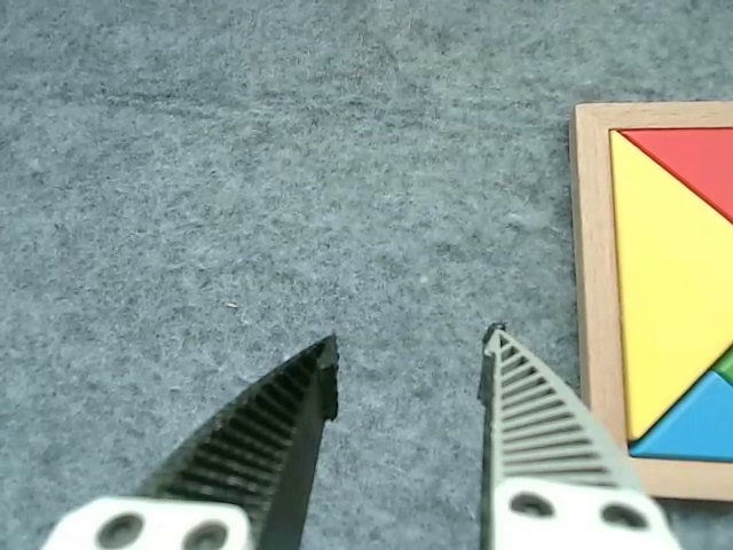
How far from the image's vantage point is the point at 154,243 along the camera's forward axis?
0.193 m

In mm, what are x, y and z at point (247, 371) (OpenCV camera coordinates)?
(-40, 33, 176)

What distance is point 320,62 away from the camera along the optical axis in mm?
202

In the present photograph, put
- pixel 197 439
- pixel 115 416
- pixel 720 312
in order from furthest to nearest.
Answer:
1. pixel 115 416
2. pixel 720 312
3. pixel 197 439

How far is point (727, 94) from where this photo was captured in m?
0.179

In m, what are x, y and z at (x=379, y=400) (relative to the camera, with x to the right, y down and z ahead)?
(0.005, 0.041, 0.168)

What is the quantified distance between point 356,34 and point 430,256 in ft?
0.311

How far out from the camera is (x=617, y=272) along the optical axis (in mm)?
161

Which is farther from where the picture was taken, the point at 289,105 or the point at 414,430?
the point at 289,105

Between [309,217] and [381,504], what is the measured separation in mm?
99

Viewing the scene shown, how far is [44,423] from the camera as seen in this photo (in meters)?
0.181

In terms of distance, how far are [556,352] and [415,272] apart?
0.171 ft

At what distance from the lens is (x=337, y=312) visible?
17.7 centimetres

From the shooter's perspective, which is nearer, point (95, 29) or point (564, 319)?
point (564, 319)

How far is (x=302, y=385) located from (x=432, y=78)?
0.134 m

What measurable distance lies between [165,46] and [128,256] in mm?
88

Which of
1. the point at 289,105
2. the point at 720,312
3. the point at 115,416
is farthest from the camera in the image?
the point at 289,105

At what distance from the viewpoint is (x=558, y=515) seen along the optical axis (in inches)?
2.68

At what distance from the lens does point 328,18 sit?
20.7 cm

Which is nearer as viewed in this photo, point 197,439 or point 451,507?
point 197,439

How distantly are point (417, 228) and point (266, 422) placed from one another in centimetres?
10.1

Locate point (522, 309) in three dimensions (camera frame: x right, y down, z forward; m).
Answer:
(0.052, 0.012, 0.170)

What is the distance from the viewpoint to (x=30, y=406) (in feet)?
0.599
